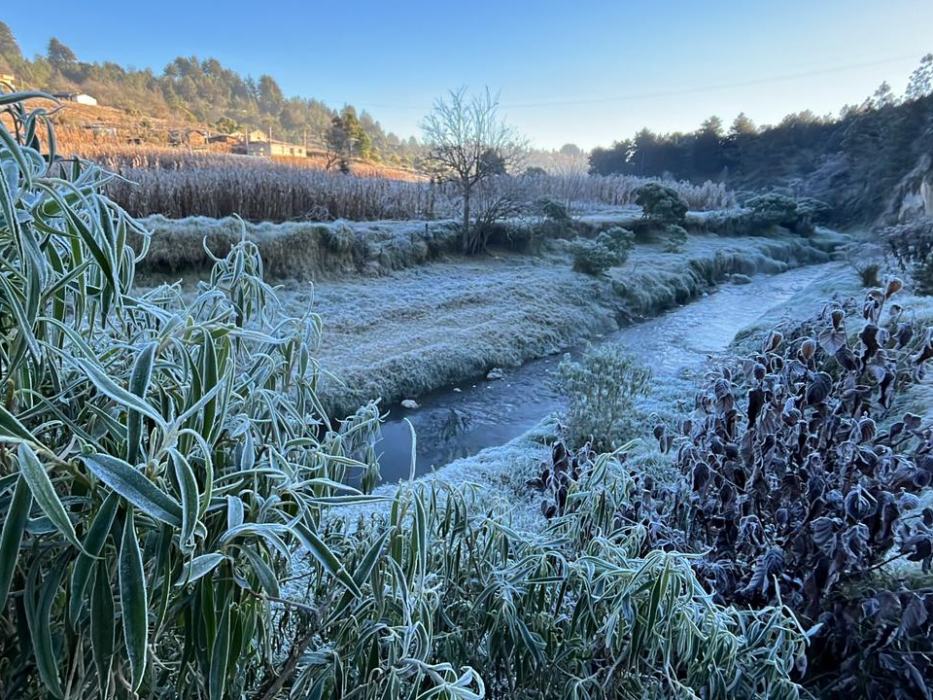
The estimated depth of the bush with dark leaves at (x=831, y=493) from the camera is 6.3 ft.
